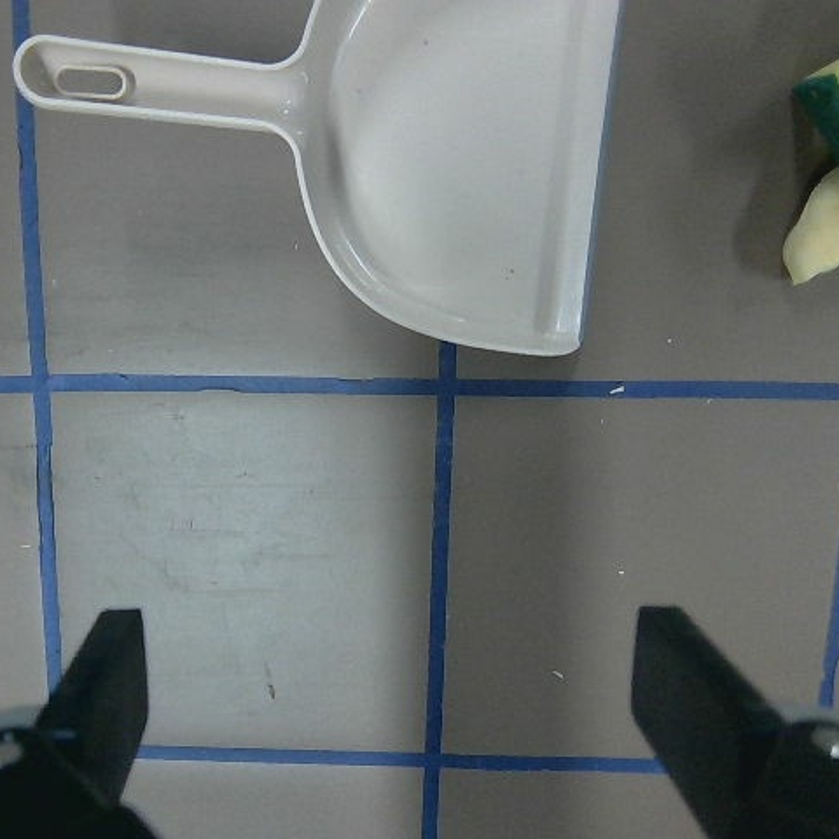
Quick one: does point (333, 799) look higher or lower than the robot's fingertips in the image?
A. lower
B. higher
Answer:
A
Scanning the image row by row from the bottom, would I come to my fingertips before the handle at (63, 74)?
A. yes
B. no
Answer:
A
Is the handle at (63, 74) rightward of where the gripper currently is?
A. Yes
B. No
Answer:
B
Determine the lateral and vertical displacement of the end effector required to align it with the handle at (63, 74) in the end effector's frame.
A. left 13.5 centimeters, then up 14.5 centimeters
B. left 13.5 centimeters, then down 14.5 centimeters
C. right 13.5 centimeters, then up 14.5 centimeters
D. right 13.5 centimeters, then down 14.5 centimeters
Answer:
A
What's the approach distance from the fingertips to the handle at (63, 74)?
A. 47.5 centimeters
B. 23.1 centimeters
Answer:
B
